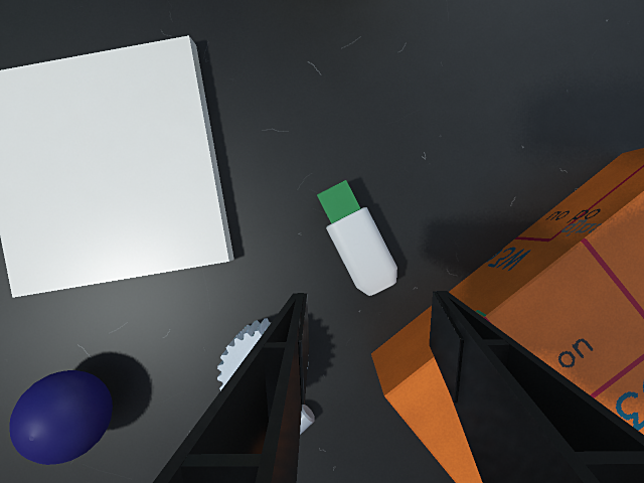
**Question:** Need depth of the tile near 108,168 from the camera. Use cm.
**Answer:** 18.9 cm

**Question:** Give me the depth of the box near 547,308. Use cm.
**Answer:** 14.7 cm

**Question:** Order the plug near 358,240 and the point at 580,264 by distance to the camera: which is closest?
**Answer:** the point at 580,264

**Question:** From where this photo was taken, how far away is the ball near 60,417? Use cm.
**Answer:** 16.8 cm

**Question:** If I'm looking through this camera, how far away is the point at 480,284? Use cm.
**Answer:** 17.7 cm

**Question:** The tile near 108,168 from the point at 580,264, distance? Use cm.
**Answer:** 20.5 cm

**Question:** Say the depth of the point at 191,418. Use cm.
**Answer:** 20.4 cm

